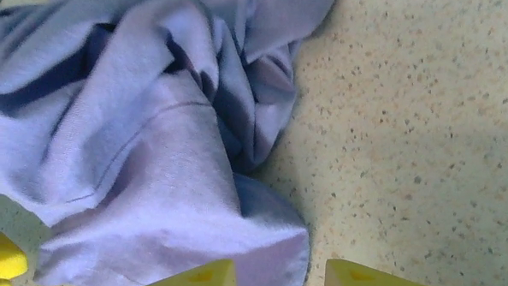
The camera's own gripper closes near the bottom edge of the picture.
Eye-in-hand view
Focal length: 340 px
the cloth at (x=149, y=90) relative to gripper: left 6.2 cm, up 2.8 cm, forward 8.7 cm
